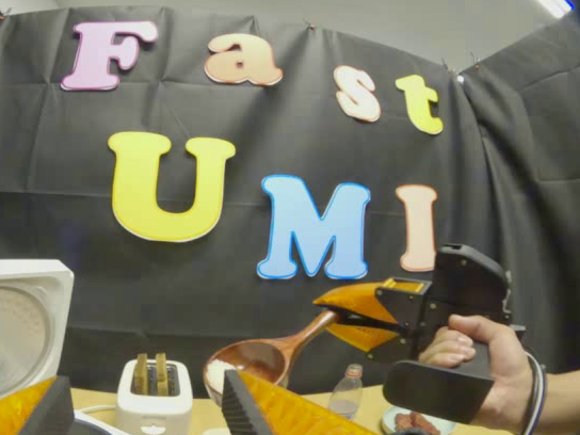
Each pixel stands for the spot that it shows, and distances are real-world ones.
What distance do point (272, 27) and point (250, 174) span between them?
666 millimetres

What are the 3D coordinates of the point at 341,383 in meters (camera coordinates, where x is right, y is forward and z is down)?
(0.138, 0.623, 0.366)

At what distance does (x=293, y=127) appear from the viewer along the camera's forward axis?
1.057 m

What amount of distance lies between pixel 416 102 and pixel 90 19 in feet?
4.139

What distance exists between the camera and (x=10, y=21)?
760 millimetres

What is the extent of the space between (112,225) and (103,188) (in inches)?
4.91

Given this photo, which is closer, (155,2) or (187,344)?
(187,344)

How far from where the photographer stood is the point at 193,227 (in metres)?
0.906

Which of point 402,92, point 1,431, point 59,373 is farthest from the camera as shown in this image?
point 402,92

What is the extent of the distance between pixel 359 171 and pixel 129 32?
93.9cm

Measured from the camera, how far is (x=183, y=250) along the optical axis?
0.900 meters

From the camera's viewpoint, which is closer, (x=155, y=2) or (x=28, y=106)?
(x=28, y=106)

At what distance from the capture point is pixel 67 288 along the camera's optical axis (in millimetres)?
396

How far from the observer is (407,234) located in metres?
1.132

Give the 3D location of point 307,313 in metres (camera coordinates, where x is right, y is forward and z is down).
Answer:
(0.069, 1.003, 0.322)

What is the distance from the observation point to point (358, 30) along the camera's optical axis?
2.247 metres

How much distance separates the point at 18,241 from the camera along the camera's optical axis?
71.1 cm

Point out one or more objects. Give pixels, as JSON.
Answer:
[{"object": "wooden spoon", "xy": [263, 360]}]
